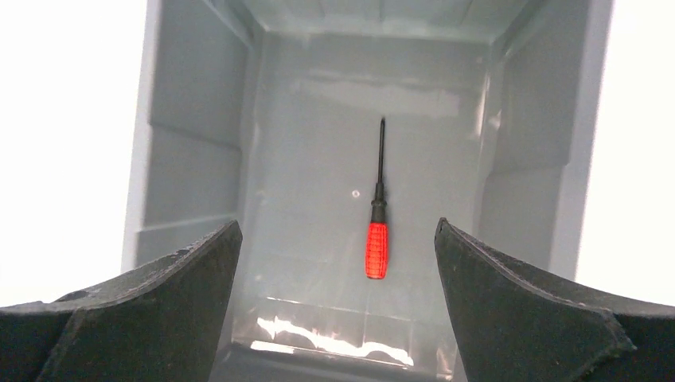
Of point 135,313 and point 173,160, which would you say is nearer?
point 135,313

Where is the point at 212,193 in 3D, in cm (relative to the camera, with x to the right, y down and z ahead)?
(-12.0, 0.2, 32.2)

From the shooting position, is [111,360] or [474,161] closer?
[111,360]

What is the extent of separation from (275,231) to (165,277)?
297 millimetres

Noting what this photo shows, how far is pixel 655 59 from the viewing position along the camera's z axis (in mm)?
341

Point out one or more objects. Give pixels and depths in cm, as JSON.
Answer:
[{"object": "screwdriver", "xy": [377, 231], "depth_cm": 35.1}, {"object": "bin", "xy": [191, 158], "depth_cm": 28.1}]

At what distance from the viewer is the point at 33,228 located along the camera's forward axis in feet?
1.39

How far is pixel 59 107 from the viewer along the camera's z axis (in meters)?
0.42

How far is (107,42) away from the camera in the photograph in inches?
16.17

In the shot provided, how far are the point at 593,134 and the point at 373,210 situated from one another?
0.672ft

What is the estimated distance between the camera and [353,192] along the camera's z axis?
37.2cm

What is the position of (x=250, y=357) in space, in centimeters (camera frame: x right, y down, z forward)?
(-10.0, 18.5, 37.9)

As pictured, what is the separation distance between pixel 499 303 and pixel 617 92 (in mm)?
375

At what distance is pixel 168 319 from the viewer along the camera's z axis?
0.09 metres

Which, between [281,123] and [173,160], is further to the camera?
[281,123]

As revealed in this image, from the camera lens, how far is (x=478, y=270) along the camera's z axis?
10.2 cm

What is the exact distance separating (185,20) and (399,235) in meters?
0.27

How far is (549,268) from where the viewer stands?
20.1 cm
